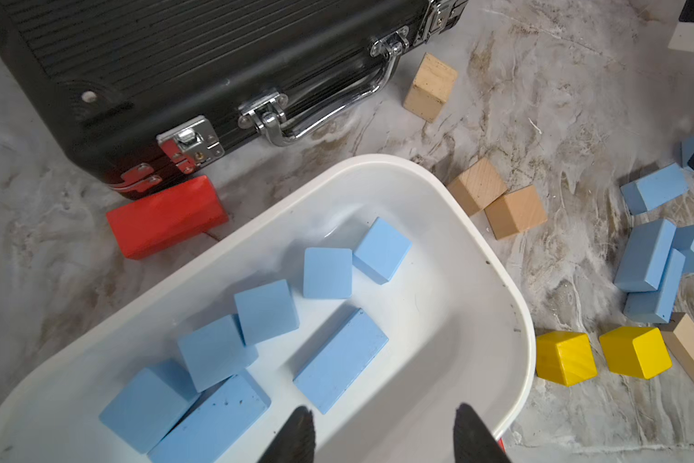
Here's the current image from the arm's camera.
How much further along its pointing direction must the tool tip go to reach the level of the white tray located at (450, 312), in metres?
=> 0.126
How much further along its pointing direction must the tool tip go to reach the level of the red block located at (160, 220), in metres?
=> 0.113
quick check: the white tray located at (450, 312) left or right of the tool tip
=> right
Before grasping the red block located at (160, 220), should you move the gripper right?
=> Nope.
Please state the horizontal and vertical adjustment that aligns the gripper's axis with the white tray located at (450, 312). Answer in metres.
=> right by 0.049, down by 0.063
